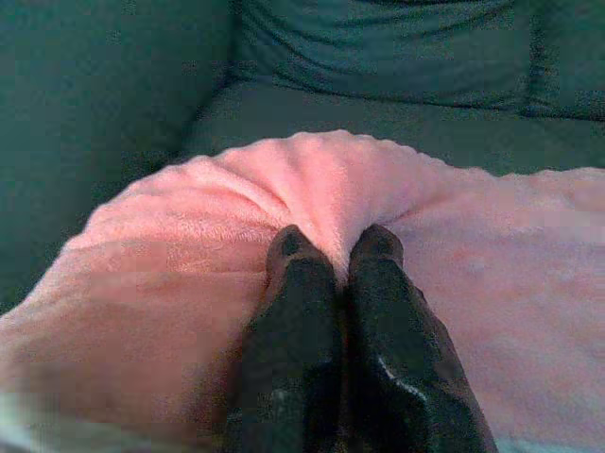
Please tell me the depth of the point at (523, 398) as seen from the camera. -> 3.2 inches
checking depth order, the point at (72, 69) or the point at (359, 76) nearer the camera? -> the point at (72, 69)
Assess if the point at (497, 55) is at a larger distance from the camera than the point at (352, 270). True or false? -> true
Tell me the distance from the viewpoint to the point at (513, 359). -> 3.5 inches
